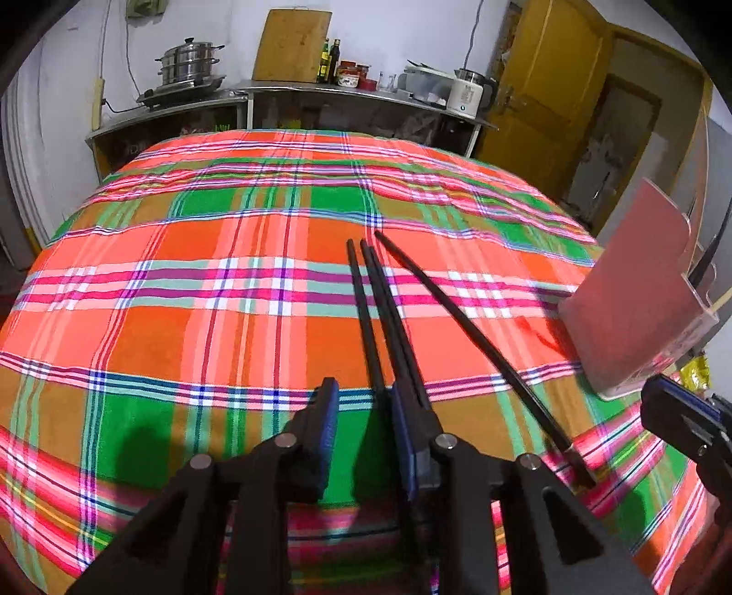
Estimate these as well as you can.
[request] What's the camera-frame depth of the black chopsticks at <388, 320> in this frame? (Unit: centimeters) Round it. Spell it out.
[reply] sixteen centimetres
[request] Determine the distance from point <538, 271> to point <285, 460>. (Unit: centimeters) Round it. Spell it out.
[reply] twenty-six centimetres
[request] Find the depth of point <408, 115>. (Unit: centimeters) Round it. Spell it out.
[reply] one hundred twenty-one centimetres
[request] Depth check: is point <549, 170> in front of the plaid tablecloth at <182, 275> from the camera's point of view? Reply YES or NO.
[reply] NO
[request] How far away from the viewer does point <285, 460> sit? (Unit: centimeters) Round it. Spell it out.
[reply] seven centimetres
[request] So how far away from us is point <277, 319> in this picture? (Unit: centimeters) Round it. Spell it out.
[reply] fourteen centimetres
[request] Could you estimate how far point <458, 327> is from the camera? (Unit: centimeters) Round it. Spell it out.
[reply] sixteen centimetres
